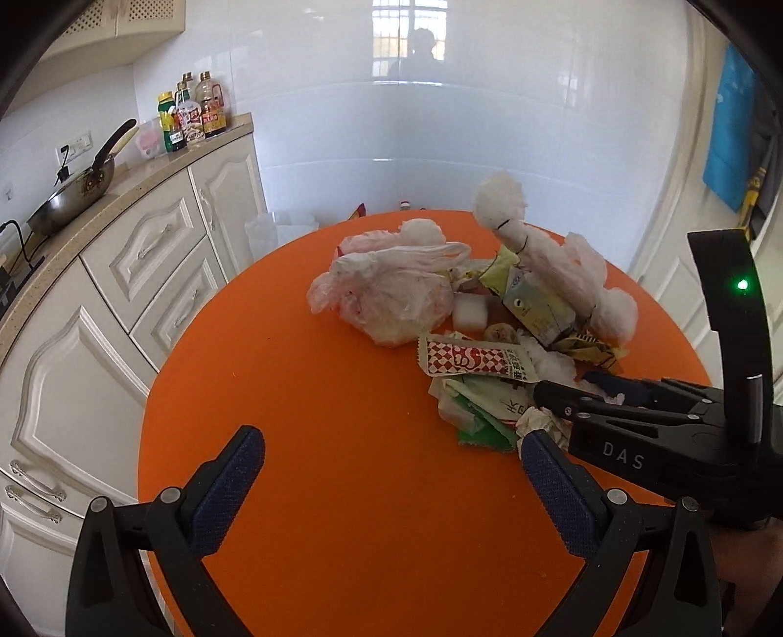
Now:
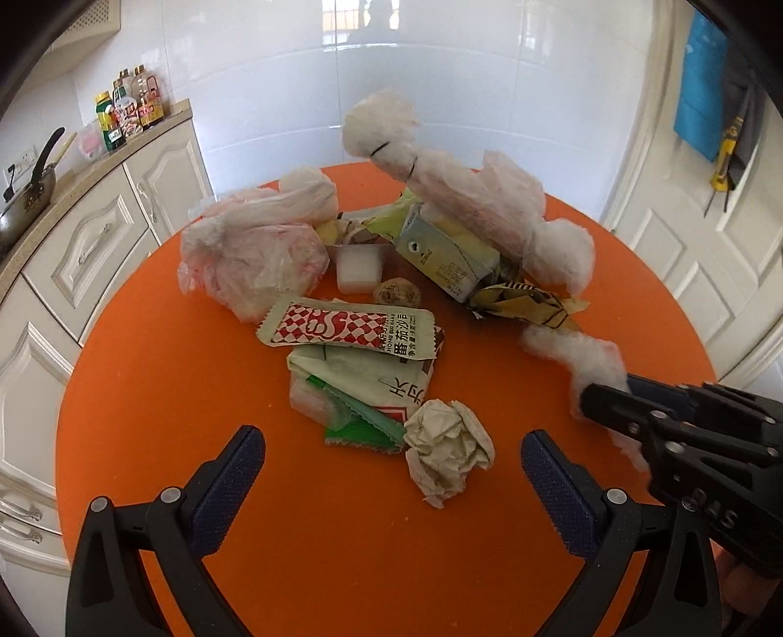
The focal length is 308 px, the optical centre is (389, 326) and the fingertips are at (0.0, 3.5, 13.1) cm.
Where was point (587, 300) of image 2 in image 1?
[628, 348]
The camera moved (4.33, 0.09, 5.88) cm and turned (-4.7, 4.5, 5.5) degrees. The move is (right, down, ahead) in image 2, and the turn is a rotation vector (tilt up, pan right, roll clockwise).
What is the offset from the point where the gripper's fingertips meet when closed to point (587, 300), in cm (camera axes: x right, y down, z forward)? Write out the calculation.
Same point in image 1: (628, 348)
Lens distortion: too large to triangulate
Depth ≈ 22.3 cm
Right of the camera ≈ 16.9 cm
Down from the camera ≈ -2.2 cm
From the fingertips = (right, down, depth) - fingertips = (16.9, -2.2, 22.3) - (0.0, 3.5, 13.1) = (16.9, -5.7, 9.2) cm
Is that point where the fingertips would close? no
